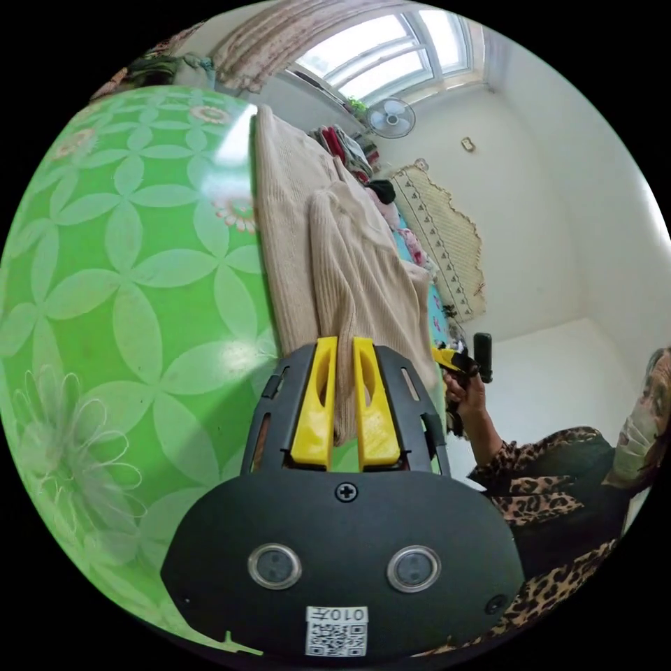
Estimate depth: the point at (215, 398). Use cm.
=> 11.6 cm
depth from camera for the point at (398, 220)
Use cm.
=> 176.2 cm
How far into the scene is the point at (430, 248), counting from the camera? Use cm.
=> 226.4 cm
